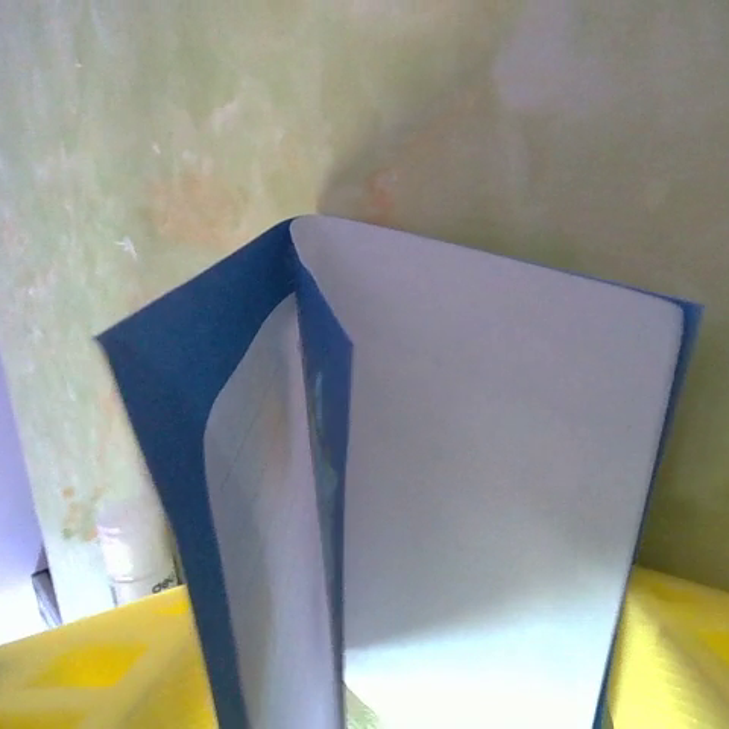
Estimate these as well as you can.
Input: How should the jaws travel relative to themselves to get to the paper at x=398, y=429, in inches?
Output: 0.2 inches left; 0.8 inches up; 0.7 inches forward
